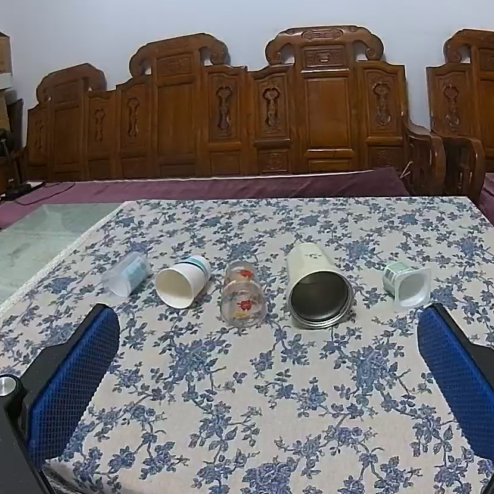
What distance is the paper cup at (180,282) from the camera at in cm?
Close to 55 cm.
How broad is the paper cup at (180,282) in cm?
Just about 6 cm.
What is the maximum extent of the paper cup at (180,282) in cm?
It comes to about 10 cm.
